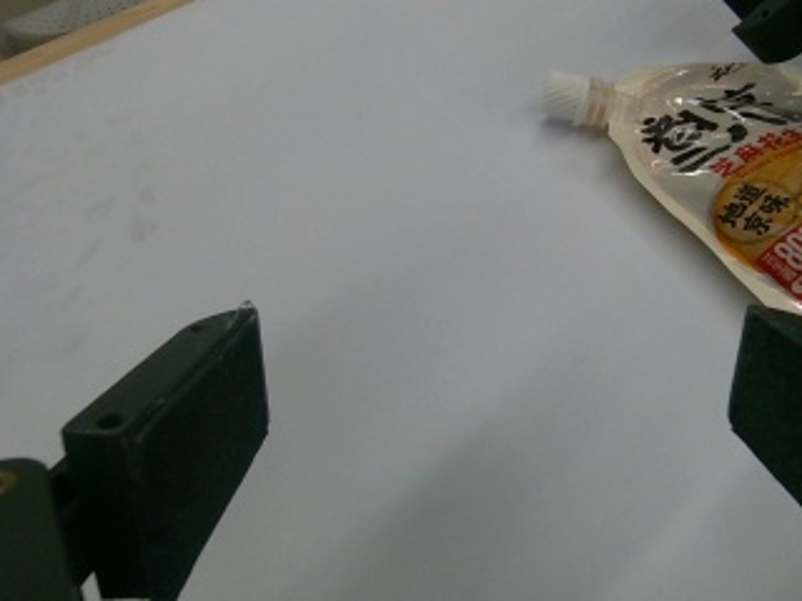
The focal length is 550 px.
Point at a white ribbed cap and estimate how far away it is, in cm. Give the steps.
Pixel: (565, 103)
Opposite edges: (564, 118), (568, 73)
Size in pixels = sqrt((568 - 564)**2 + (118 - 73)**2) = 45 px
Actual size ~ 1.7 cm
Distance = focal length * actual size / size in pixels = 550 * 1.7 / 45 = 20.8 cm
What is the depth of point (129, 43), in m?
0.325
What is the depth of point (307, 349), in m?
0.179
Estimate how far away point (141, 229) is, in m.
0.224
